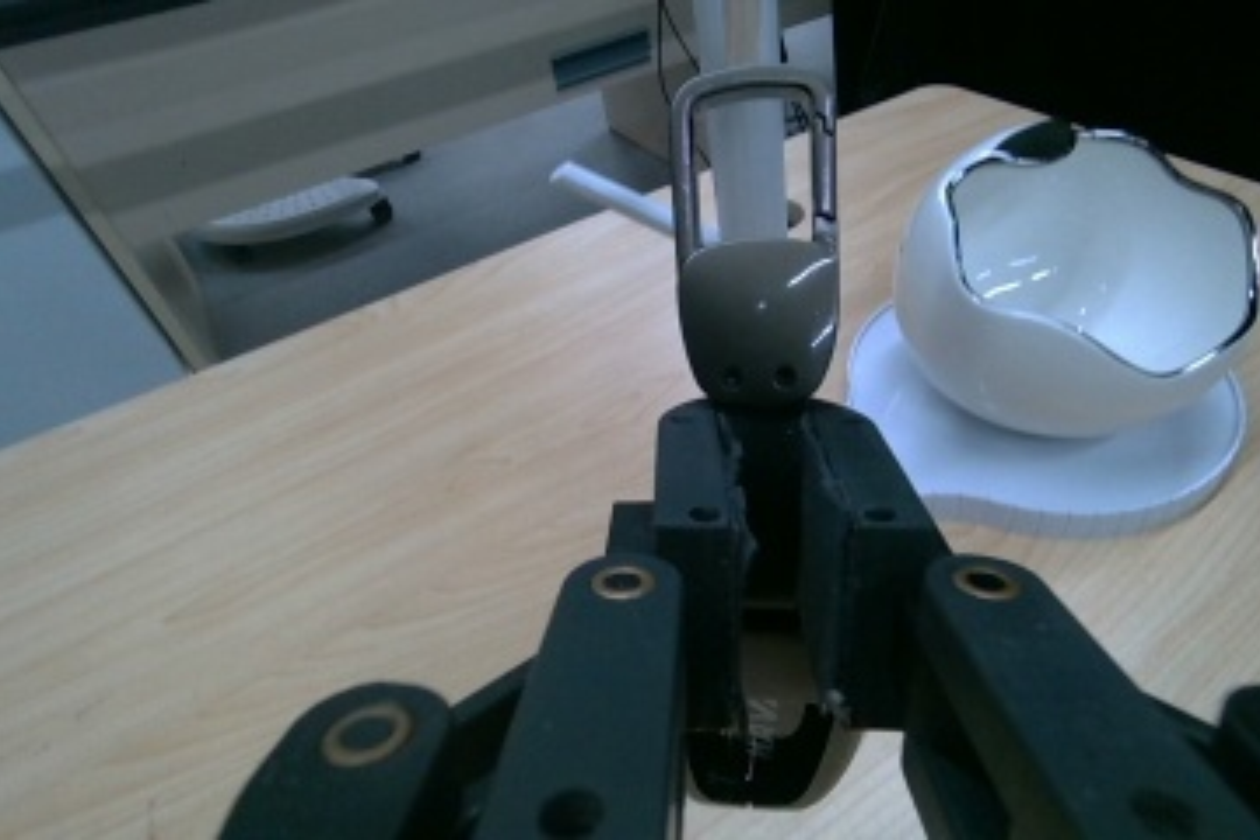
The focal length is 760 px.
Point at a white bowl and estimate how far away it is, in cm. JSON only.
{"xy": [1076, 278], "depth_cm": 34.8}
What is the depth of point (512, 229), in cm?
179.0
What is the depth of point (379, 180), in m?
2.069
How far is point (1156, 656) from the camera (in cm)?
25.9
